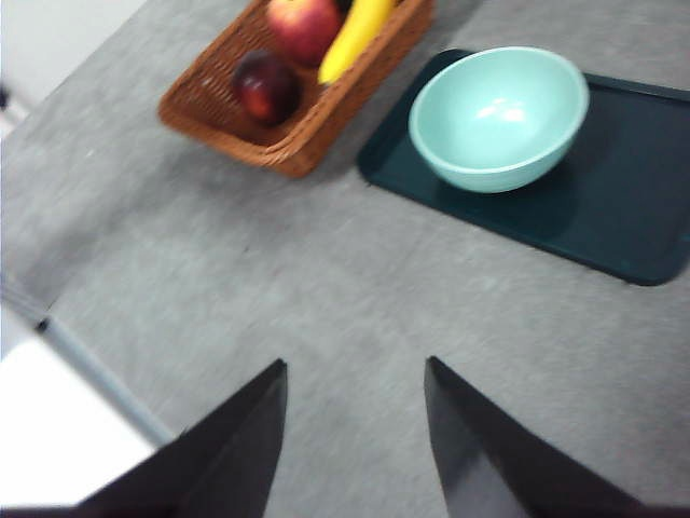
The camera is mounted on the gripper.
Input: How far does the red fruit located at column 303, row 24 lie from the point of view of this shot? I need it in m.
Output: Approximately 0.478 meters.
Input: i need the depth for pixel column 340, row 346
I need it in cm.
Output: I'd estimate 36.0 centimeters.
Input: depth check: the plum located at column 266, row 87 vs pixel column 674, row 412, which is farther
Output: Probably the plum located at column 266, row 87.
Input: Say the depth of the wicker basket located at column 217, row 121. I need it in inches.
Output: Approximately 20.5 inches.
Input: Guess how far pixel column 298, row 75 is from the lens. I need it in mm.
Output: Around 531 millimeters.
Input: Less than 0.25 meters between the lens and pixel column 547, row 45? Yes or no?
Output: No.
